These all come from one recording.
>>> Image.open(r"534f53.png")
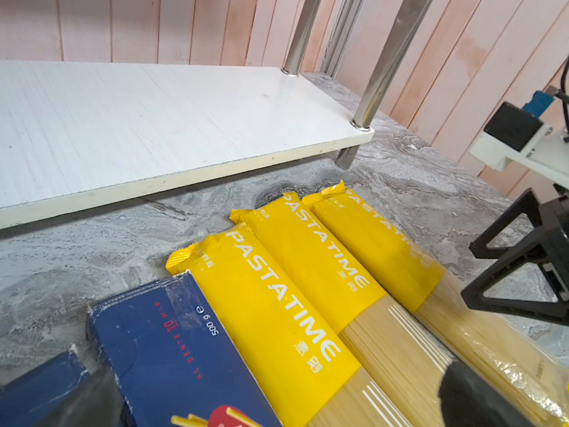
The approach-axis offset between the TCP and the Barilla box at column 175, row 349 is 0.072 m.
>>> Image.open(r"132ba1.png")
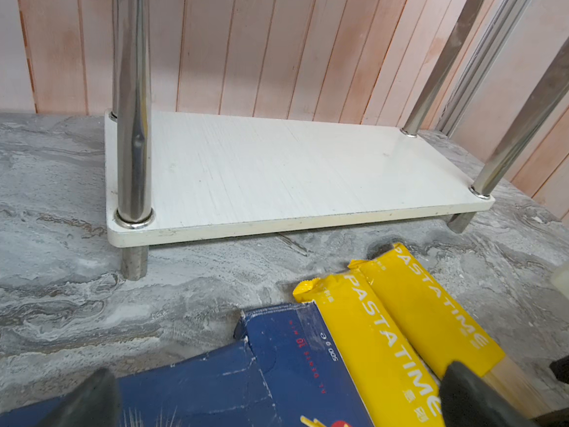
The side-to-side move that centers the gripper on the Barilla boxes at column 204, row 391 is 0.040 m left.
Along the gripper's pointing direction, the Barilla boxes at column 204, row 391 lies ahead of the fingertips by 0.050 m.
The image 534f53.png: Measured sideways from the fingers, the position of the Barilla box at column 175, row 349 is 0.061 m left.
